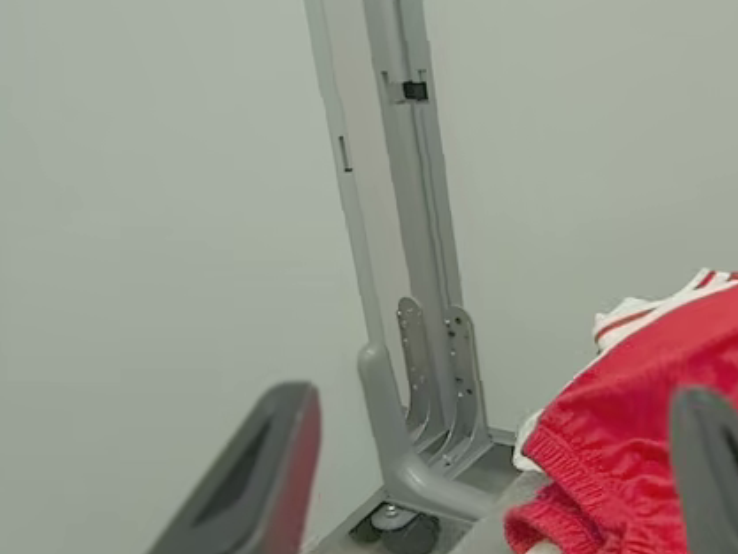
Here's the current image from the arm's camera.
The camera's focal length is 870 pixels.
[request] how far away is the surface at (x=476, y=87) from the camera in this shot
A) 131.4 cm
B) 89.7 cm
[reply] B)
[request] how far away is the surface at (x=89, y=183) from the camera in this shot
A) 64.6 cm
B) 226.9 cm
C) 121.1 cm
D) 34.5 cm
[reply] A)
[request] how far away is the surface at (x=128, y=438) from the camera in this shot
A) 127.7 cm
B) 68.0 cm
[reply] B)
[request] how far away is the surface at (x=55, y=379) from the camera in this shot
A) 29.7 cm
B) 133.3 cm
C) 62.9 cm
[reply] C)
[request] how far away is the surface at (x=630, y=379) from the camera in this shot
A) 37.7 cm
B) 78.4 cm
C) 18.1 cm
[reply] A)
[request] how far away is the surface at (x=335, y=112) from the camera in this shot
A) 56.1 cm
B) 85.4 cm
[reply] B)
